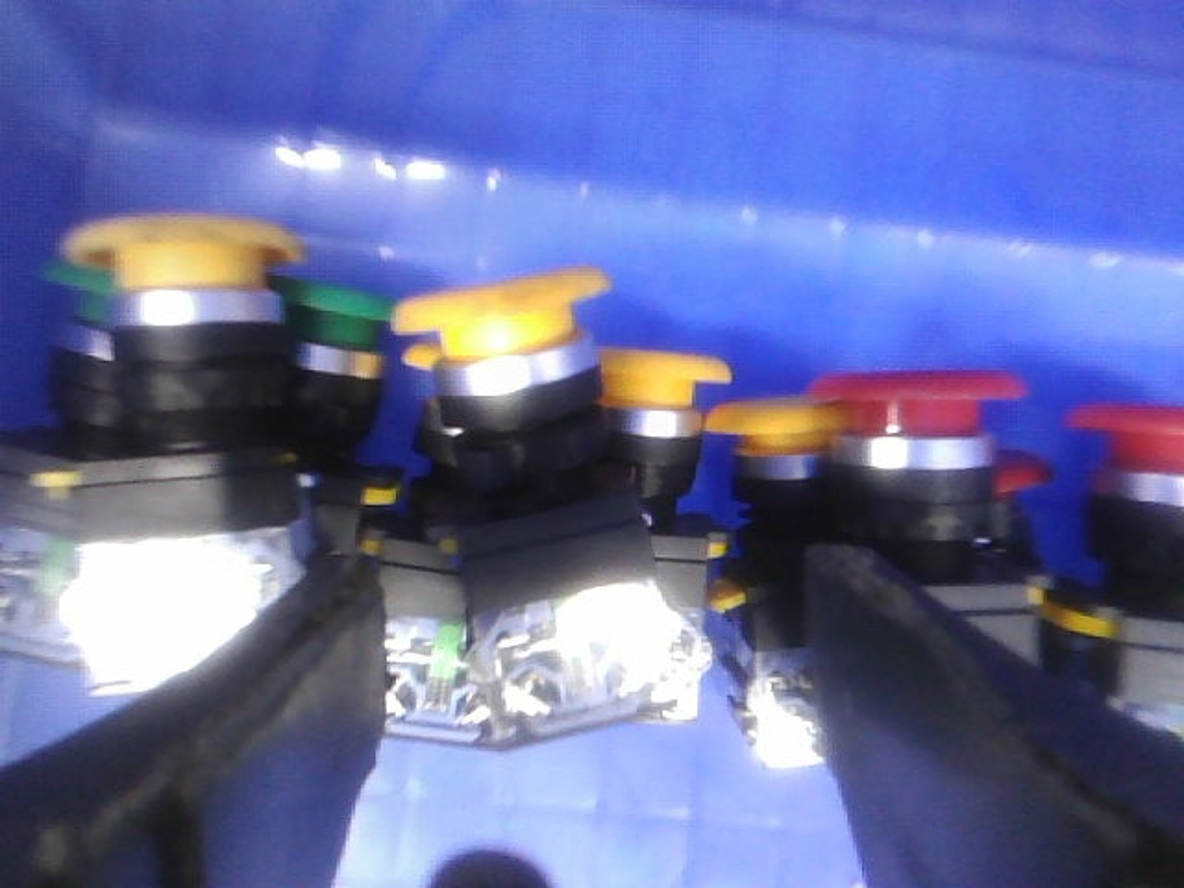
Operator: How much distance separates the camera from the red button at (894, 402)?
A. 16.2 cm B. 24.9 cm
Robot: A.
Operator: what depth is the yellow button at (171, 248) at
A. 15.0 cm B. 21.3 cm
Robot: A.
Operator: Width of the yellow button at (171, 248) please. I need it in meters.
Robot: 0.012 m
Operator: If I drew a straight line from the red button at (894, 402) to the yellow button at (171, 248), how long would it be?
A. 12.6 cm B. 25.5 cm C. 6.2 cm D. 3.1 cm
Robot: A.
